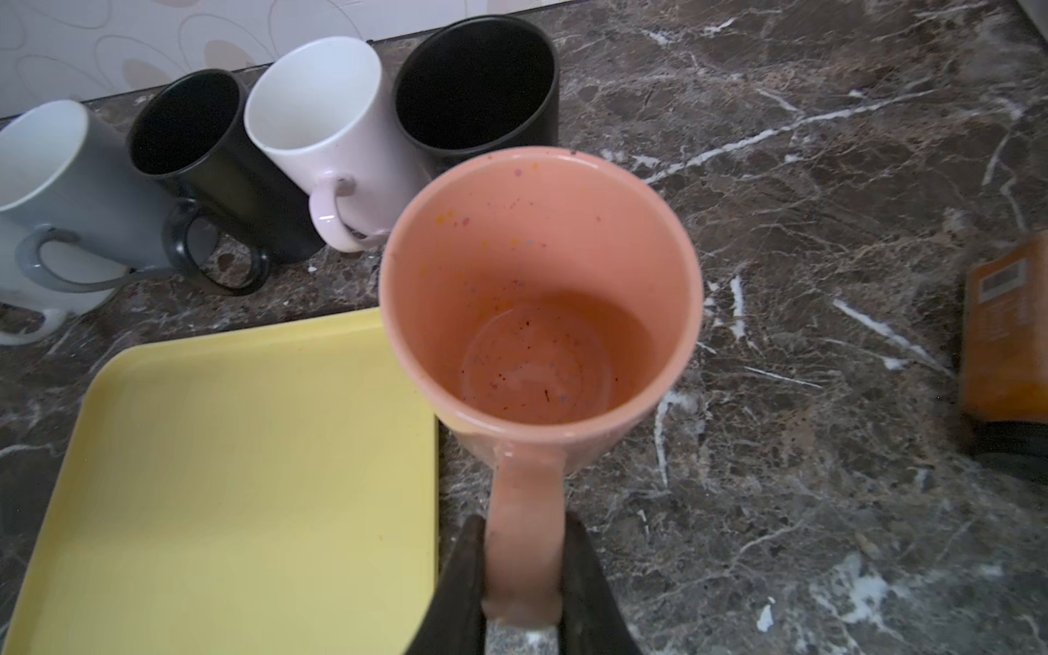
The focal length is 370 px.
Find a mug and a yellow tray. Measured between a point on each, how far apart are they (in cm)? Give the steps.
Mug: at (318, 117), depth ≈ 23.2 cm
Yellow tray: at (242, 519), depth ≈ 23.1 cm
Offset across the image ≈ 24.3 cm
Depth offset = 23.2 − 23.1 = 0.1 cm
Straight-line distance = √(offset across the image² + depth offset²) = √(24.3² + 0.1²) = 24.3 cm
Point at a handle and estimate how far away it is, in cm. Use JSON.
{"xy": [336, 185], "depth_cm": 19.7}
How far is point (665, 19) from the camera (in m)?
0.320
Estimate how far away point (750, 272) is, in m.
0.234
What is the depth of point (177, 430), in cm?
25.8
